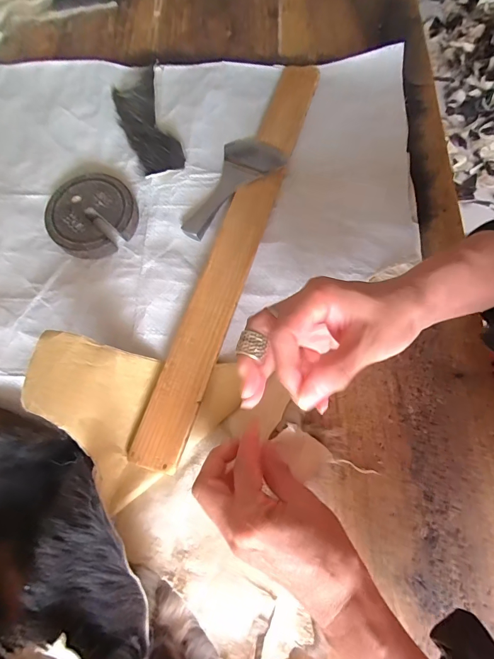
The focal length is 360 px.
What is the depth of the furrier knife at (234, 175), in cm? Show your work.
Opposite edges: (182, 230), (276, 147)
True size parallel to the image plane: about 14.4 cm
Size in the image = sqrt((276 - 182)^2 + (230 - 147)^2) = 125 px
Depth = focal length * true size / size in the image = 360 * 14.4 / 125 = 41.5 cm
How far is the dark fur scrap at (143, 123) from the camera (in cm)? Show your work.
Opposite edges: (143, 70), (178, 170)
True size parallel to the image plane: about 12.9 cm
Size in the image = sqrt((178 - 143)^2 + (170 - 70)^2) = 106 px
Depth = focal length * true size / size in the image = 360 * 12.9 / 106 = 43.8 cm
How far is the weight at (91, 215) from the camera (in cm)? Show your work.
Opposite edges: (44, 215), (139, 215)
True size parallel to the image plane: about 10.7 cm
Size in the image = 139 - 44 = 95 px
Depth = focal length * true size / size in the image = 360 * 10.7 / 95 = 40.5 cm
